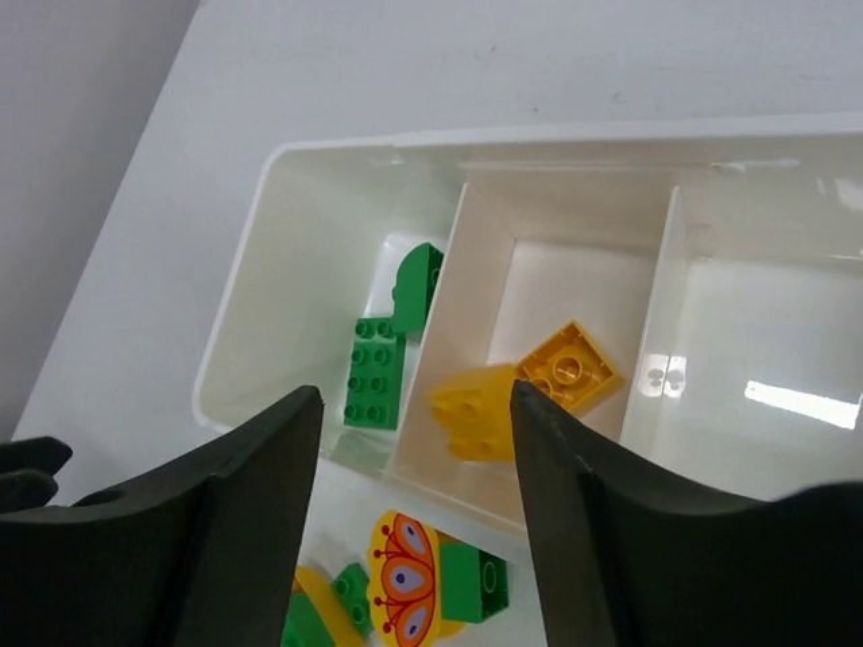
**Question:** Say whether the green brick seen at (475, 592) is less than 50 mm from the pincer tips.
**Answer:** no

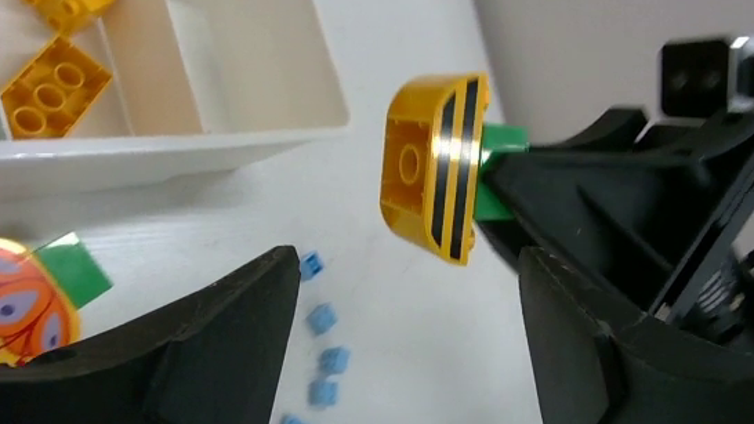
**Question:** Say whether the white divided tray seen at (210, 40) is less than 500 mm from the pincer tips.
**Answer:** yes

